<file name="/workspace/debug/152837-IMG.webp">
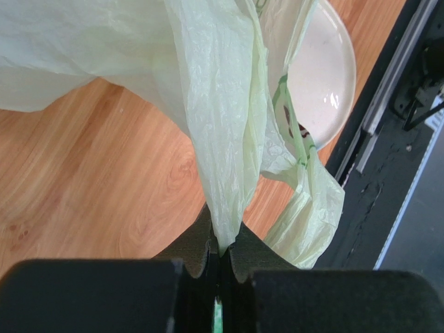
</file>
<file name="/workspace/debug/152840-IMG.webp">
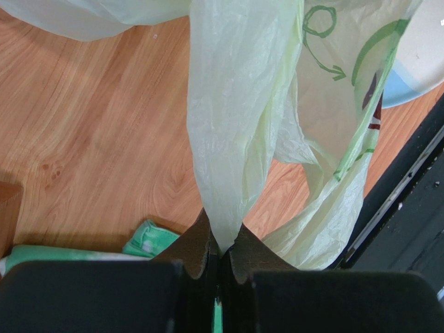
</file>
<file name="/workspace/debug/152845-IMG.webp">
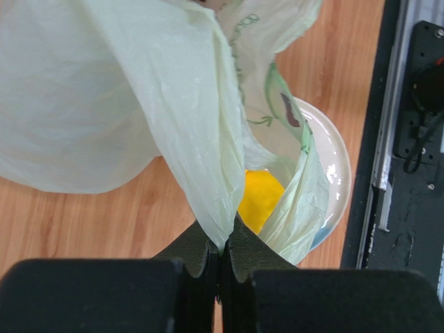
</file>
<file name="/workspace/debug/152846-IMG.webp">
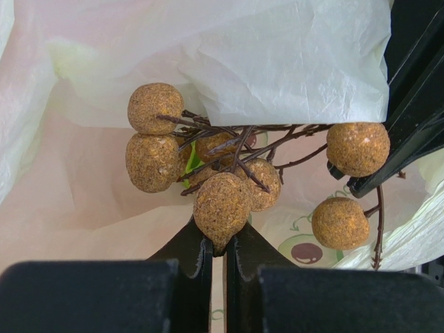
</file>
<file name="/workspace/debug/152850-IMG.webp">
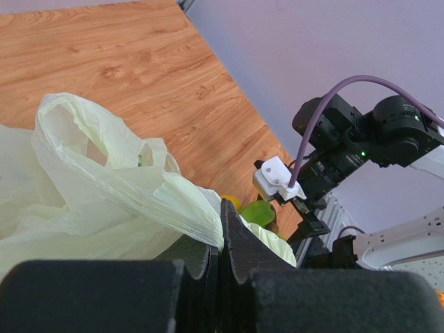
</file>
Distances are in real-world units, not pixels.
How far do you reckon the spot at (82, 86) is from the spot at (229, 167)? About 34.9 cm.
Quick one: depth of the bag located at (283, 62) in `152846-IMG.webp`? Around 9.8 cm.
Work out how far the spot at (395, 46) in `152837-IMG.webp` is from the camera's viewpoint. Its depth is about 43.5 cm.
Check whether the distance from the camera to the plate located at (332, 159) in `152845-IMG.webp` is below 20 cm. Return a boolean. false
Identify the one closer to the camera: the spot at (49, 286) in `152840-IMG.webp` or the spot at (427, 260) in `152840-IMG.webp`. The spot at (49, 286) in `152840-IMG.webp` sits closer.
